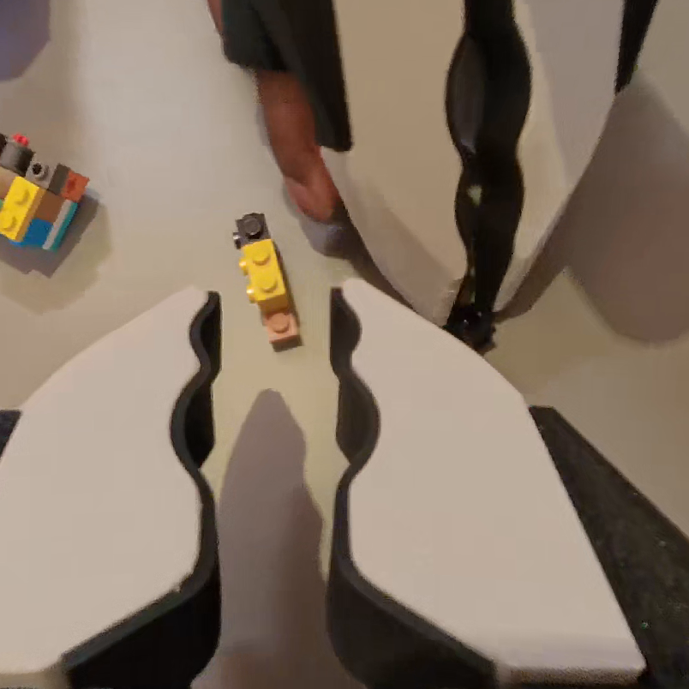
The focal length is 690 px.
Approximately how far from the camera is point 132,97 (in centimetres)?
21.3

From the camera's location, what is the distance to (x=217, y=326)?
120 mm

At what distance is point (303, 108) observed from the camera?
153 millimetres

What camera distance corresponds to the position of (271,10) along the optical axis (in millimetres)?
125

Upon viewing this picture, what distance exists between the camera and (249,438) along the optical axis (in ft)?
0.590

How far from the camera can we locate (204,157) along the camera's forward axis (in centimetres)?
20.5

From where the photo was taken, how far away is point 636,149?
0.199 m

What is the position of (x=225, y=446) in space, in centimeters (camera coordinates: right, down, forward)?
(-3.3, 2.6, 17.9)

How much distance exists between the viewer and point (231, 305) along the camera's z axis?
0.626 ft

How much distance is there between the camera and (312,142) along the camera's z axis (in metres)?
0.158
